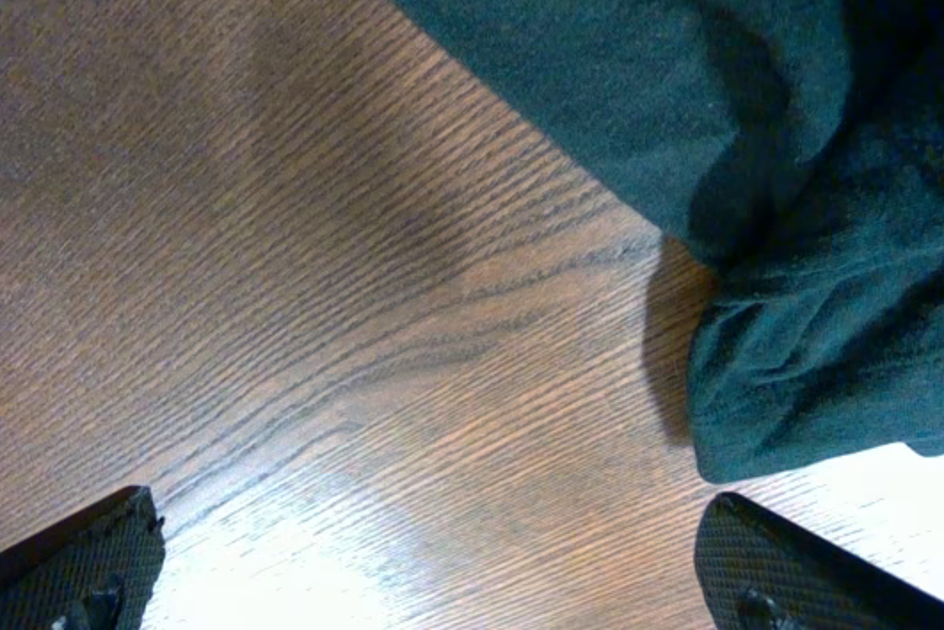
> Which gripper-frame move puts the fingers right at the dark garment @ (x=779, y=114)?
Travel 7.0 centimetres right, 5.9 centimetres up and 4.9 centimetres forward.
